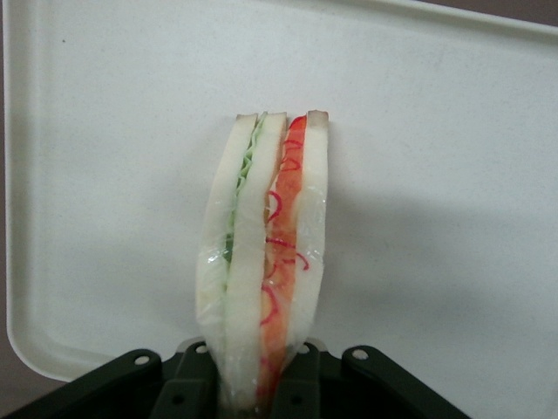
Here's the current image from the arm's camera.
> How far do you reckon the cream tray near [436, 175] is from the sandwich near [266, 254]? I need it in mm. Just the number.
125
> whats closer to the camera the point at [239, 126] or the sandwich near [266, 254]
sandwich near [266, 254]
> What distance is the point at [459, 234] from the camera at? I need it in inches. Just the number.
7.8
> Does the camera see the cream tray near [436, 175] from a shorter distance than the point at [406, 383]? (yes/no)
No
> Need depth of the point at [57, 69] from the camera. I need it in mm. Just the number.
193
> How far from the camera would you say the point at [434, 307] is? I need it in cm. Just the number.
20.9
